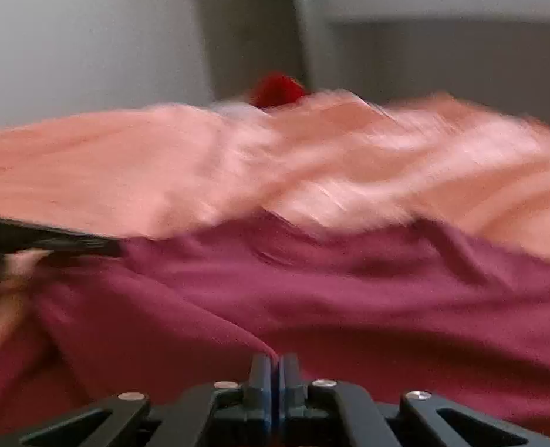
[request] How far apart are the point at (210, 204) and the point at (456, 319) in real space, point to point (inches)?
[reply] 14.6
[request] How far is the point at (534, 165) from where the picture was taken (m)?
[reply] 0.410
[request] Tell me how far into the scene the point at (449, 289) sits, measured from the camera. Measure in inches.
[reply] 10.1
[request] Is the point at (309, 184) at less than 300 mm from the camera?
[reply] nope
